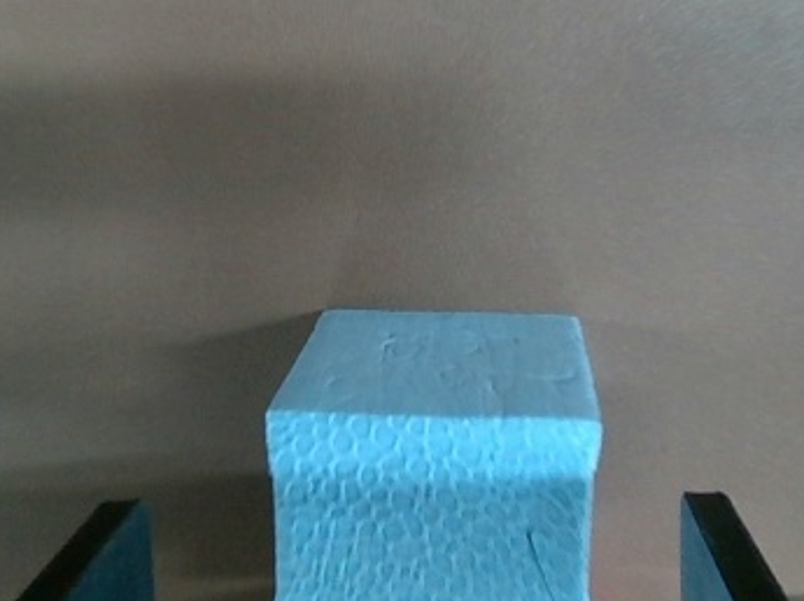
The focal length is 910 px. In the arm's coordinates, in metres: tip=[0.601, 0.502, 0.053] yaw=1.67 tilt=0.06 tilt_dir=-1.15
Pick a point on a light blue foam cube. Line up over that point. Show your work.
Light blue foam cube: pixel (432, 488)
Going straight down, the gripper lands at: (416, 513)
Error right in the picture: about 0.003 m
Error up in the picture: about 0.008 m
Picture right, in the arm's axes = (cos(yaw), sin(yaw)) = (cos(1.67), sin(1.67)) = (-0.099, 0.995)
Picture up, in the arm's axes = (-sin(yaw), cos(yaw)) = (-0.995, -0.099)
Move = error right * picture right + error up * picture up = 0.003 * (-0.099, 0.995) + 0.008 * (-0.995, -0.099) = (-0.008, 0.002) m
New position = tip + move = (0.601, 0.502) + (-0.008, 0.002) = (0.593, 0.504) m
Distance to move = sqrt((-0.008)^2 + 0.002^2) = 0.008 m
Lined up before the move (within 0.02 m)? 0.008 < 0.02, so yes
